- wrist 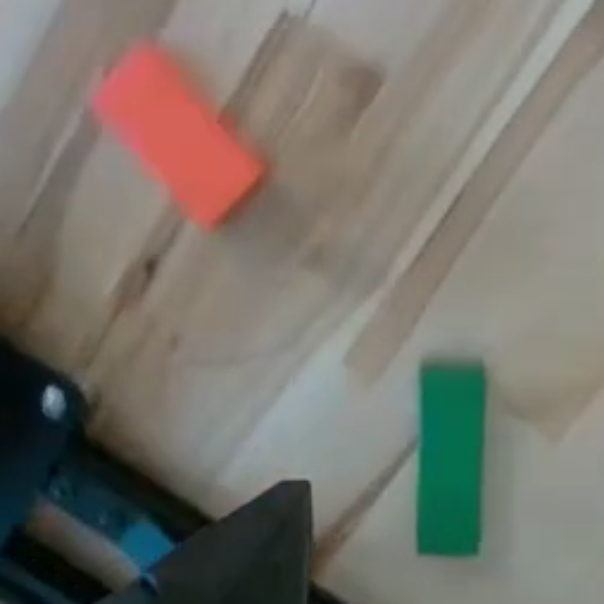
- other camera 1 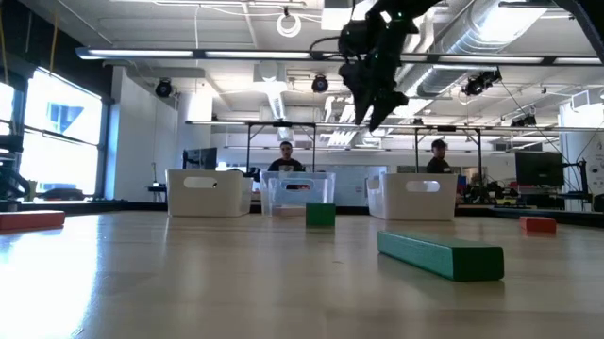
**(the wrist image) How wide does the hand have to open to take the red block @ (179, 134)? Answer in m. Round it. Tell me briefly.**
Roughly 0.03 m.

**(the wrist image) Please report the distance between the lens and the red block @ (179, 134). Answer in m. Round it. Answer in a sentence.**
The depth is 0.27 m.

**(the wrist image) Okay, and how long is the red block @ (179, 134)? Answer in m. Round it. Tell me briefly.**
Maybe 0.06 m.

